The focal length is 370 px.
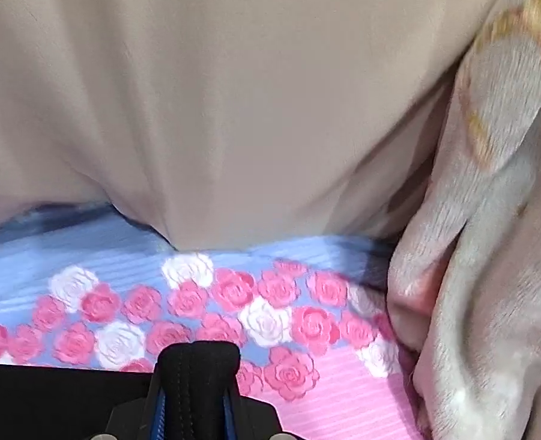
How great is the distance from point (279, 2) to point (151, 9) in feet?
0.220

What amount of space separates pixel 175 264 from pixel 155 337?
0.207 ft

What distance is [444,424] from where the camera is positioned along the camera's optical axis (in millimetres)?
203

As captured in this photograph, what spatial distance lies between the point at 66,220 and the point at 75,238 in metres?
0.025

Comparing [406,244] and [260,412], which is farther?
[406,244]

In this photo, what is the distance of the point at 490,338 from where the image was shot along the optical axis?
205 millimetres

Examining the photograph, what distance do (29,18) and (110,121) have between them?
0.083 meters

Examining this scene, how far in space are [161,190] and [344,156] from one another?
134mm

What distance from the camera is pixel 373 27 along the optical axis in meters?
0.199

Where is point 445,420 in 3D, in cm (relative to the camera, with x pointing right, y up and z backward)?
(12.5, -12.5, -20.3)

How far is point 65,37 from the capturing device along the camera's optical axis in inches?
6.43

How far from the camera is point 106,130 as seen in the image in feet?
0.686

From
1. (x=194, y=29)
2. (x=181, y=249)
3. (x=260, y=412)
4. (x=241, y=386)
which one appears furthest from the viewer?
(x=181, y=249)

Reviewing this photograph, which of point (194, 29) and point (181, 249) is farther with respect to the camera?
point (181, 249)

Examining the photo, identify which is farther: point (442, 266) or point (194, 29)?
point (442, 266)

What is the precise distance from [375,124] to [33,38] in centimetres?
22.5

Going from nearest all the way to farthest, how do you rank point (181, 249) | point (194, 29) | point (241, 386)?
point (194, 29) < point (241, 386) < point (181, 249)

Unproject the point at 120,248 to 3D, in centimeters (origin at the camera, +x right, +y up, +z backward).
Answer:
(-12.2, -2.2, -28.6)

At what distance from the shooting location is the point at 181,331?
248 millimetres

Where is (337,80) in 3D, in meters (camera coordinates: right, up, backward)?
(0.045, 0.089, -0.223)

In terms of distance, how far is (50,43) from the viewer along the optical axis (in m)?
0.163

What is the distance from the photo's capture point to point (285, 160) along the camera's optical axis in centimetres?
25.8

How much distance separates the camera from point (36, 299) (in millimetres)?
245
